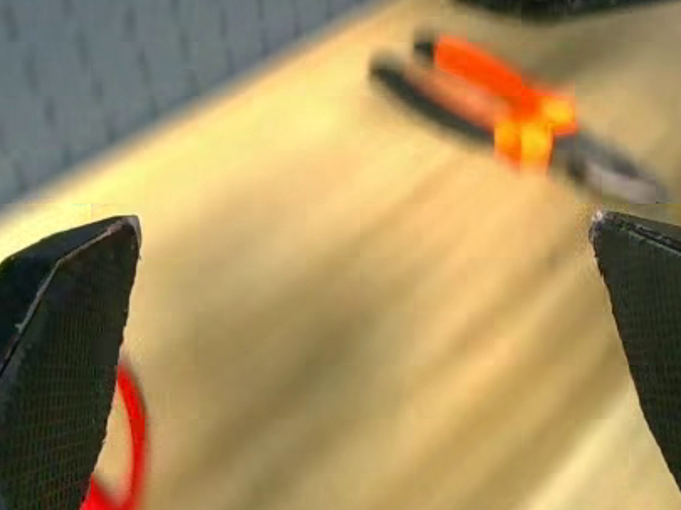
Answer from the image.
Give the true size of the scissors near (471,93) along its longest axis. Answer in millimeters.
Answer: 149 millimeters
